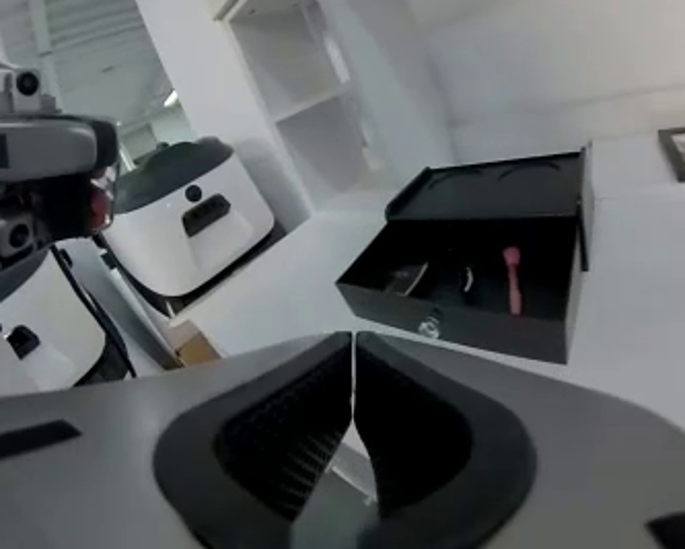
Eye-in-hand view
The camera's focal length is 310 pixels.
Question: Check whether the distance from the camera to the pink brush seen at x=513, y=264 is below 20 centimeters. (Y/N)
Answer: N

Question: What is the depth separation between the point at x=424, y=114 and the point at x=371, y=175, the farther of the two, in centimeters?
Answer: 25.3

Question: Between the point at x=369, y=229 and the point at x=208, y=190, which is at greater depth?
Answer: point at x=208, y=190

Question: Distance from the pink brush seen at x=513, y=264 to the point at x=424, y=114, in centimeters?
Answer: 37.5

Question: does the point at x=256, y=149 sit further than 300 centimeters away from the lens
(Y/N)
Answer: N

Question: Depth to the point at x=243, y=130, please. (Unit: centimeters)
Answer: 115.1

